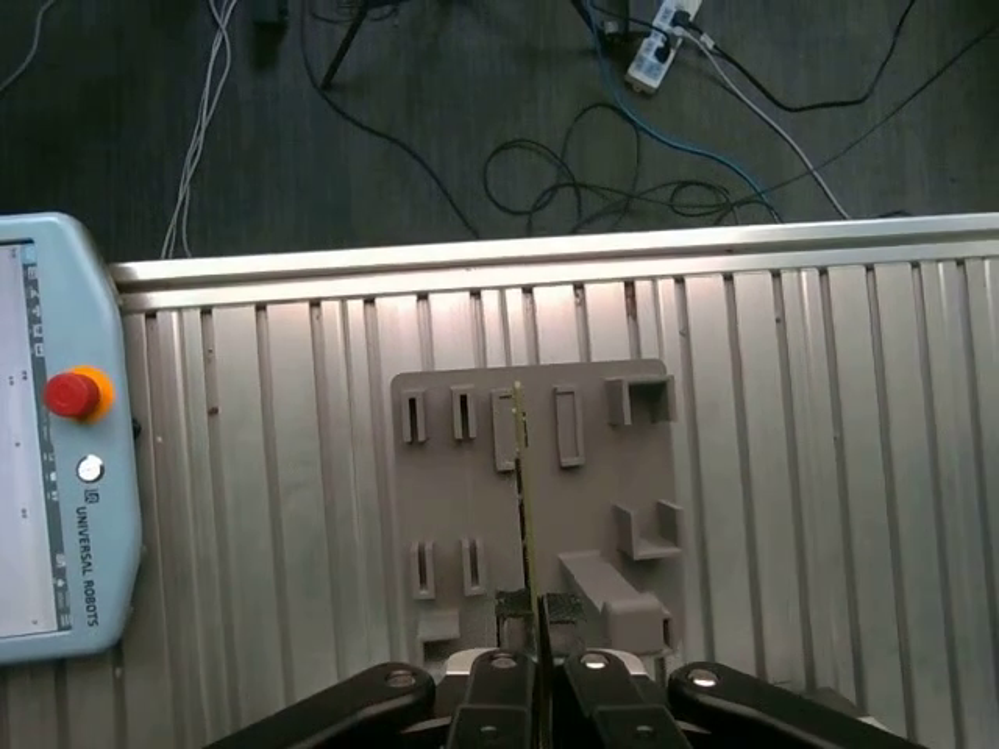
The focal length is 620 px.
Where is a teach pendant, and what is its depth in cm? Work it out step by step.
Position in the image: (55, 468)
Endpoints: (71, 217), (71, 656)
Size in the image = 656 − 217 = 439 px
Actual size ≈ 29.2 cm
Distance from the camera = focal length × actual size ÷ size in the image = 620 × 29.2 ÷ 439 = 41.2 cm
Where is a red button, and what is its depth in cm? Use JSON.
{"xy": [71, 394], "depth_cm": 38.6}
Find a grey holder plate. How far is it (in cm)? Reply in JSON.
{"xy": [625, 453], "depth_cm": 46.6}
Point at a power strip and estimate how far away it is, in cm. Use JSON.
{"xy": [653, 49], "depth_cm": 133.1}
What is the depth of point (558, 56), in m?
1.34
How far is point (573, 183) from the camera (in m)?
1.33
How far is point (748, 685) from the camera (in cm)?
10.4
